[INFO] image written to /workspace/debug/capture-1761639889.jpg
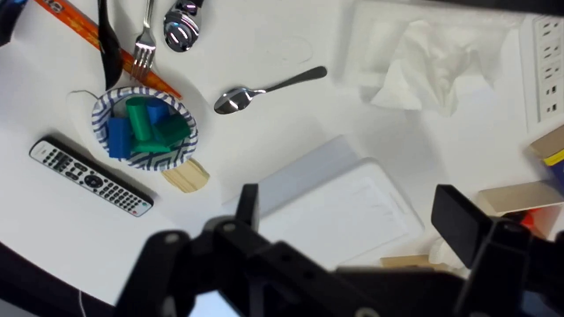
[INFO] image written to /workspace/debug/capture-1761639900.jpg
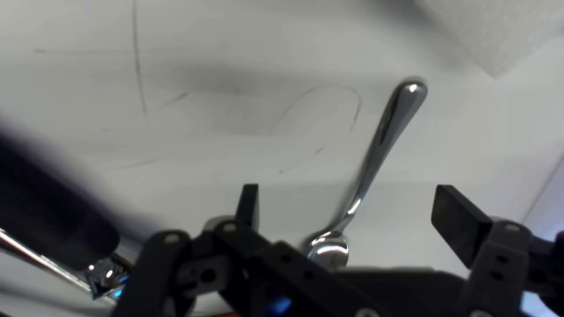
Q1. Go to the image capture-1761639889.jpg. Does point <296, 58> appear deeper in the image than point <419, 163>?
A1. No

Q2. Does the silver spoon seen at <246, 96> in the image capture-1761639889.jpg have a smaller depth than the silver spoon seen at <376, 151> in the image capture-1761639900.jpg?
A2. No

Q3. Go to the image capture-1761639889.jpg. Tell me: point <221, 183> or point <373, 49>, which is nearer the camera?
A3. point <373, 49>

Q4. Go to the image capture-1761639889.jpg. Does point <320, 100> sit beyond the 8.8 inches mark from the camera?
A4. Yes

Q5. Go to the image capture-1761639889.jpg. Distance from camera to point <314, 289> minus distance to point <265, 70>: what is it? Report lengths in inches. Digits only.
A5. -15.7

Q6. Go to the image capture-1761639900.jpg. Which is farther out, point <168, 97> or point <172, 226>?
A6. point <172, 226>

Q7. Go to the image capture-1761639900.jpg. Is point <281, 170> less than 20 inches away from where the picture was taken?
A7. Yes

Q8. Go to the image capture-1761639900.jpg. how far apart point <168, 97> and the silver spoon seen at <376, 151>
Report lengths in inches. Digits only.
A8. 4.8

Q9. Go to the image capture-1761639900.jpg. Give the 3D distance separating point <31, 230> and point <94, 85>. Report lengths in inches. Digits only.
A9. 3.2

